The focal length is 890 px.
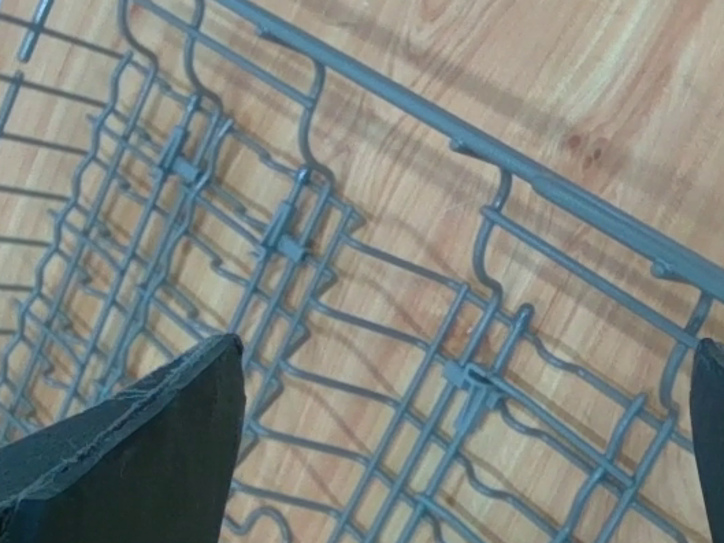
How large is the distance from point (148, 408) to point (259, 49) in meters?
0.37

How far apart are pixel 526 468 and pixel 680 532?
67 millimetres

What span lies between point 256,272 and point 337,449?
0.09m

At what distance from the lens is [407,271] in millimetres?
389

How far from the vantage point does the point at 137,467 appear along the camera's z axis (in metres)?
0.10

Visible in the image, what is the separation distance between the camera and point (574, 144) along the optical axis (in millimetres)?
345

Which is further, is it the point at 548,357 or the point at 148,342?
the point at 148,342

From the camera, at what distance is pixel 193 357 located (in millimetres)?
132

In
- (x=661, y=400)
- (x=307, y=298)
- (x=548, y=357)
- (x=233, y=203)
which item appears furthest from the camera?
(x=233, y=203)

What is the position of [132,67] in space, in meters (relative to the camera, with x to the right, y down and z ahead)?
(-0.128, -0.115, 0.517)

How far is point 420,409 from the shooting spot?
37.8 cm

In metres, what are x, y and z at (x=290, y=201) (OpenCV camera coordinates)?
(-0.032, -0.032, 0.416)

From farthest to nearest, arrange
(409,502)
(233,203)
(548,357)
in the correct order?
(233,203) → (409,502) → (548,357)

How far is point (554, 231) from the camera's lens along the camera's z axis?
1.139 ft

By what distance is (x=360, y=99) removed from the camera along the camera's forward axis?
41.4 cm

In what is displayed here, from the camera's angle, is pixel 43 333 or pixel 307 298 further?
pixel 43 333

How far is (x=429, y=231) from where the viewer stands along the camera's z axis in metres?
0.39

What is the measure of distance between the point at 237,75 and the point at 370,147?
0.10 meters

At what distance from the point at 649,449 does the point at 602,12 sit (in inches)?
6.69

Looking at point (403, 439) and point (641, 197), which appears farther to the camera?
point (403, 439)

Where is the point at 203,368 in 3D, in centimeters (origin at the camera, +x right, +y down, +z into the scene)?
(-2.2, 1.4, 12.9)

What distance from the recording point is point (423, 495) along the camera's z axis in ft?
1.18

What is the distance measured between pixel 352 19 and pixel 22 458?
35.5cm
